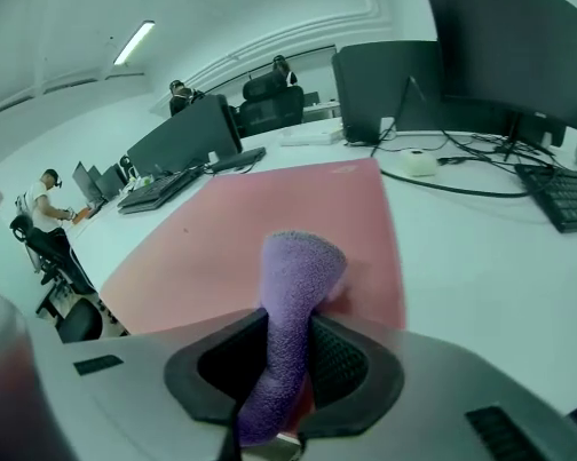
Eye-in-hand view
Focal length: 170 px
Q1. Find the distance between the purple cloth and the camera. Report lengths in cm. Round it. Leave out the unit.
A1. 9

Q2. At what distance from the camera does point 150,141 appear? Report lengths in cm. Round it. Leave out the unit.
A2. 65

